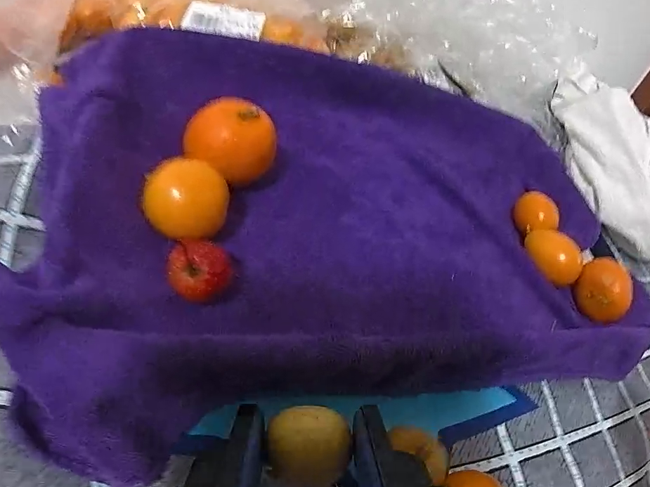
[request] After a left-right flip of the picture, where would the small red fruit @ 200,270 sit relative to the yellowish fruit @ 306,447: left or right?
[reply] right
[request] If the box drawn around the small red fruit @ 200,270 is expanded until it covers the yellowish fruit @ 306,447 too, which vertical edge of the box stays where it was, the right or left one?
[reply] left
